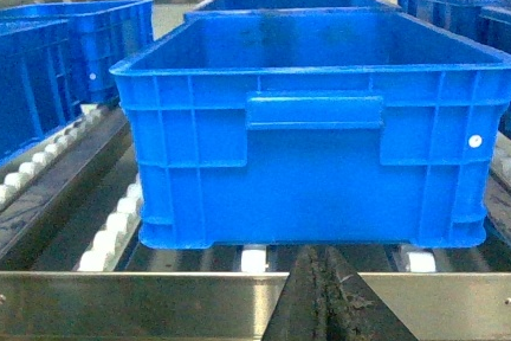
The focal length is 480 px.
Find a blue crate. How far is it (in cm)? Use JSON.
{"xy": [258, 113], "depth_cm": 35.3}
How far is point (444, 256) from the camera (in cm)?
42.3
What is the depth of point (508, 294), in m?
0.367
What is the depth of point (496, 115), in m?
0.369
